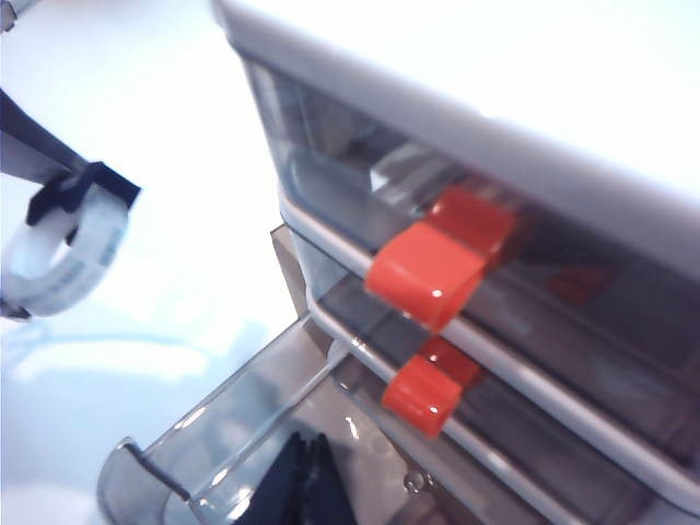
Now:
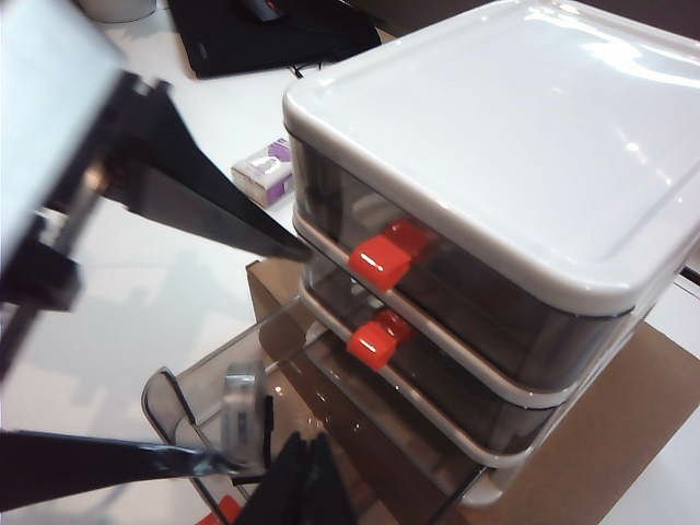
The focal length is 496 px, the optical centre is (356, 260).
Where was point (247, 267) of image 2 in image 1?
[272, 232]
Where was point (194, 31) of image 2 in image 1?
out of view
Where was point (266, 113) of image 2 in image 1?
hidden
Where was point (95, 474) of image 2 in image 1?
moved
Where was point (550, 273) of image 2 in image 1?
out of view
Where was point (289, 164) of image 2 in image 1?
hidden
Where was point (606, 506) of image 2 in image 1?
out of view
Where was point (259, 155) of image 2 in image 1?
hidden
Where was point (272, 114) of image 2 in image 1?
hidden
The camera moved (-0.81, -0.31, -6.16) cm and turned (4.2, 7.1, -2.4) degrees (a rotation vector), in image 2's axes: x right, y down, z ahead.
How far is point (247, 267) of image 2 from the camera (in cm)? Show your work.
Match in image 1: (272, 232)
Lens distortion: small
Corrected for the turn = (272, 232) rotated by (-4.2, -7.1, 2.4) degrees = (208, 263)
Shift in x = 208 - 247 = -39 px
Pixels from centre = 208 - 356 = -148 px
Depth = (focal length * move right - pixels from centre * move ahead) / shift = (496 * (-0.81) - (-148) * (-6.16)) / (-39) = (-401.76 - 911.68) / (-39) = -1313.44 / (-39) = 33.7 cm
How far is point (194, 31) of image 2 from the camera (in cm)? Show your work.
Match in image 1: out of view, so can't triangulate
Depth ~ 74.0 cm
